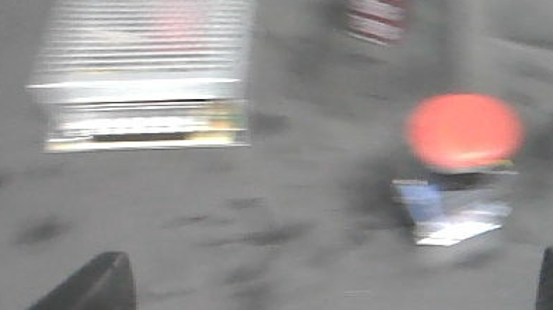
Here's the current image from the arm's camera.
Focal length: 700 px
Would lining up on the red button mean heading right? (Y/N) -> Y
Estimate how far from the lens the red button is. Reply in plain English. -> It's about 30.6 centimetres away.
